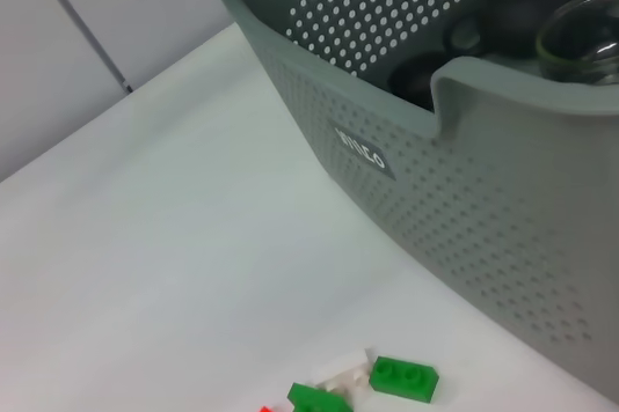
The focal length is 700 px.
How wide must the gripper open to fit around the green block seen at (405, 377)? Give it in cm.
1.8 cm
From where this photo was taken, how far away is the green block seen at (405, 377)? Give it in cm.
35.3 cm
